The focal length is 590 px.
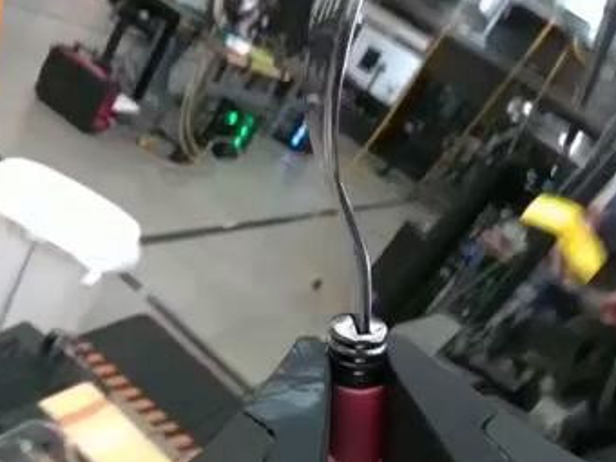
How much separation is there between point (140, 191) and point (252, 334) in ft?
4.295

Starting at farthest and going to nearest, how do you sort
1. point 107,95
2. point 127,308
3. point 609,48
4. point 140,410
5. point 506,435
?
point 609,48
point 107,95
point 127,308
point 140,410
point 506,435

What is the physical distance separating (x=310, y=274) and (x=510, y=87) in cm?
250.4

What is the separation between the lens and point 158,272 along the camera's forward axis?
2945 mm

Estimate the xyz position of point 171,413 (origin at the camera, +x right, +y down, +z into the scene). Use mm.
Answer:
(-494, 660, 2063)

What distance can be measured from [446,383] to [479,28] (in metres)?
5.676

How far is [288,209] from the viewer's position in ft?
16.522

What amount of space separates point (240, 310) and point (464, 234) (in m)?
2.251

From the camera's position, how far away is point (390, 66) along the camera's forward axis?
5.428 m

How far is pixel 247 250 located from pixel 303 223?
4.070 feet

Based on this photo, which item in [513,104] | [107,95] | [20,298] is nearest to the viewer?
[20,298]

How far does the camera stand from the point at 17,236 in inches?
61.38

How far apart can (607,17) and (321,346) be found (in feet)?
14.610

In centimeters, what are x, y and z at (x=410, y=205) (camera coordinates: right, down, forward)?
(96.2, -23.3, 563.0)

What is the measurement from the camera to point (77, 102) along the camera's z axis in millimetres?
3916

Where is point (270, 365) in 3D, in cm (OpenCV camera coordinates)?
(-18.3, 65.3, 282.1)

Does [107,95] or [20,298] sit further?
[107,95]

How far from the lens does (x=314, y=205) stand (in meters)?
5.416

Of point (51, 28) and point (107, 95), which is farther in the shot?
point (51, 28)

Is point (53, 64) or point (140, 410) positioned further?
point (53, 64)

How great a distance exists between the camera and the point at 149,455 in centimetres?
73.0

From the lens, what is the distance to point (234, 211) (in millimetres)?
4308

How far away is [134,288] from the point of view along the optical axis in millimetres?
2710
